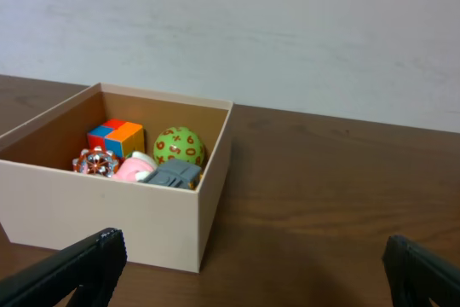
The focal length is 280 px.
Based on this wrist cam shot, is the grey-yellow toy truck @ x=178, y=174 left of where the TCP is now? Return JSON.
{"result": true}
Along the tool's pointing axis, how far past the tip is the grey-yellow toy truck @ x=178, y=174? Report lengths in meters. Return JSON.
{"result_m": 0.161}
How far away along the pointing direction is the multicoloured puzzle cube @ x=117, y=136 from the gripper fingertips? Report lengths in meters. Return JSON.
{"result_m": 0.249}
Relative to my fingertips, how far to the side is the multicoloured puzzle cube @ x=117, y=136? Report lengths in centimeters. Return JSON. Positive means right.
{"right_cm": -17.1}
